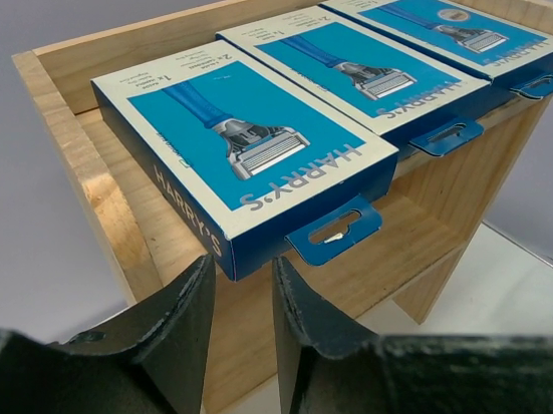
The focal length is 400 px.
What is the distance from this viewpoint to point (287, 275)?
0.12 m

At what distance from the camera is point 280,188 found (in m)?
0.20

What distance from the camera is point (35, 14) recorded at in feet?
1.13

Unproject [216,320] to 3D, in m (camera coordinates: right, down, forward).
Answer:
(-0.065, 0.121, 0.416)

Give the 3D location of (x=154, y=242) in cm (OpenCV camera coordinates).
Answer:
(-6.8, 1.9, 21.5)

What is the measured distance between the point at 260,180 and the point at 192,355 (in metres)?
0.12

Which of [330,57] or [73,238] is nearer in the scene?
[330,57]

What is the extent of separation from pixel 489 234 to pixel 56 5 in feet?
2.65

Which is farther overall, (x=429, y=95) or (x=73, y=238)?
(x=73, y=238)

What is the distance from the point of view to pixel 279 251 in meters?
0.20

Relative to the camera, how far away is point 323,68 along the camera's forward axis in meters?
0.29

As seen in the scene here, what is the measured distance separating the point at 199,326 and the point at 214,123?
16.2cm

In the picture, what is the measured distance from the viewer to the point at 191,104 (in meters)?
0.26

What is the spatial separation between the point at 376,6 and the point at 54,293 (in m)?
0.55

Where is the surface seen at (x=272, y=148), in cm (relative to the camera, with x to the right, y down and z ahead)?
(-0.2, -3.2, 22.1)

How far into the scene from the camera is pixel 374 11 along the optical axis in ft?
1.22

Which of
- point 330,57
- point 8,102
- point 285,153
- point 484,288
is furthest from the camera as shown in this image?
point 484,288

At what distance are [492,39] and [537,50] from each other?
34 mm

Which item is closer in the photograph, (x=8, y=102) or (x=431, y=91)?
(x=431, y=91)

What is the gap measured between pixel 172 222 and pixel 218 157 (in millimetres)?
47

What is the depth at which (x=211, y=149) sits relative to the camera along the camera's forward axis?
220 millimetres

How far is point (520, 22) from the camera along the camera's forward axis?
36.0 centimetres

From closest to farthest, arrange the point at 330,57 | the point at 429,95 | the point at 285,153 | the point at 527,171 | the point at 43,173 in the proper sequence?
the point at 285,153
the point at 429,95
the point at 330,57
the point at 43,173
the point at 527,171
